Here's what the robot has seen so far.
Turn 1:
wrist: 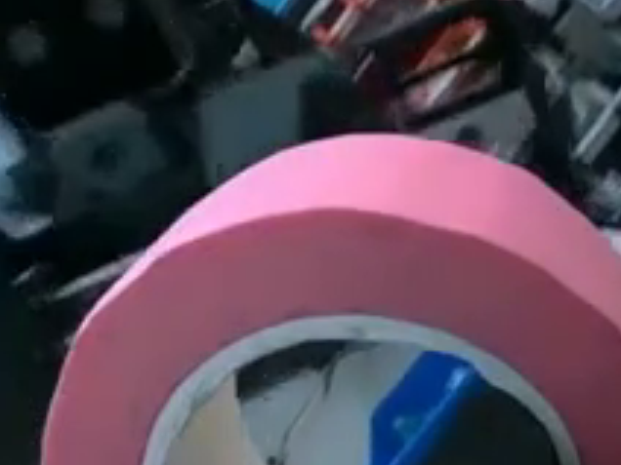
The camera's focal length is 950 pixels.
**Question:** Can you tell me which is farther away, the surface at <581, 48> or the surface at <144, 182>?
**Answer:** surface at <581, 48>

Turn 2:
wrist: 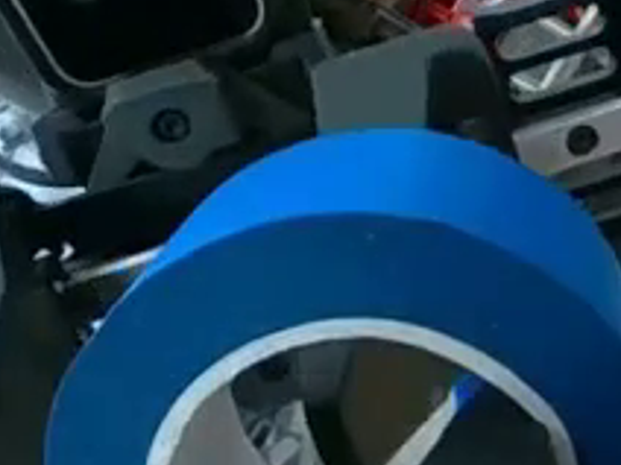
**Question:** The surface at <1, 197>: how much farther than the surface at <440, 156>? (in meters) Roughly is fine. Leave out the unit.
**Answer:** 0.09

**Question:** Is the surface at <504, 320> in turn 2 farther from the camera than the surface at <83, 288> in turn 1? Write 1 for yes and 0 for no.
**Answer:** 0

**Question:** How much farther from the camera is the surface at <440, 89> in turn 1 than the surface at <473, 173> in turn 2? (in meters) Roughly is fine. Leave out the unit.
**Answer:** 0.12

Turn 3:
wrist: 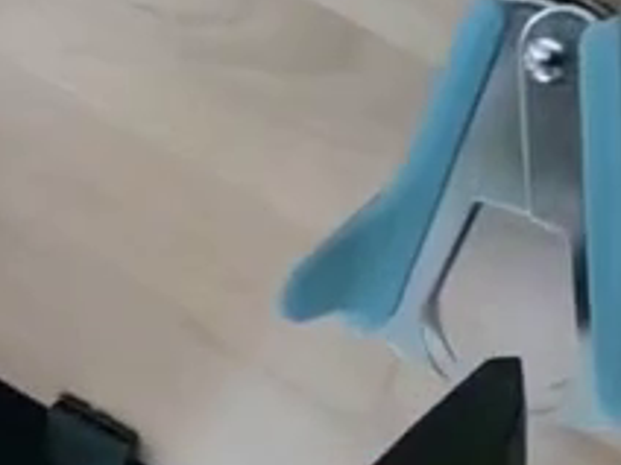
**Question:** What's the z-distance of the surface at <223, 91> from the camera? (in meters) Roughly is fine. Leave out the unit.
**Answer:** 0.17

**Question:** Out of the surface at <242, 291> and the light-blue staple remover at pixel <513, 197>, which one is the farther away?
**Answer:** surface at <242, 291>

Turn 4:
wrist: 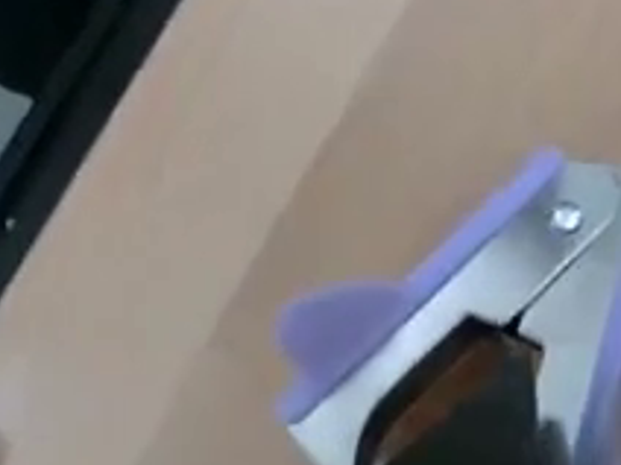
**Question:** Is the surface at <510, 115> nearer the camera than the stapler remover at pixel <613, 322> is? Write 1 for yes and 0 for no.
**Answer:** 0

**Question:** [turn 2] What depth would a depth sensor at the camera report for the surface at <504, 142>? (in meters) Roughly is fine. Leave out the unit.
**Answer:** 0.16

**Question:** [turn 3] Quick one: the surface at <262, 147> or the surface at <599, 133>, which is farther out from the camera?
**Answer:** surface at <262, 147>

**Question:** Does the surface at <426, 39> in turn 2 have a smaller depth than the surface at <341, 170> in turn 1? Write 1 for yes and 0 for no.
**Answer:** 0

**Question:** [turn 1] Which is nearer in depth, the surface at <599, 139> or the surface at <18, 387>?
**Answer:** surface at <18, 387>

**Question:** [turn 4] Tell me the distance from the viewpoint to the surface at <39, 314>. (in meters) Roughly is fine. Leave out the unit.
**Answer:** 0.18

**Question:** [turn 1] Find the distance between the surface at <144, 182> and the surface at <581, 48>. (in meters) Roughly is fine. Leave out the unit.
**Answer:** 2.10

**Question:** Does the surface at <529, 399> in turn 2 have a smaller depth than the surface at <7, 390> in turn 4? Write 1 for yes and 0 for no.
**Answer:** 1

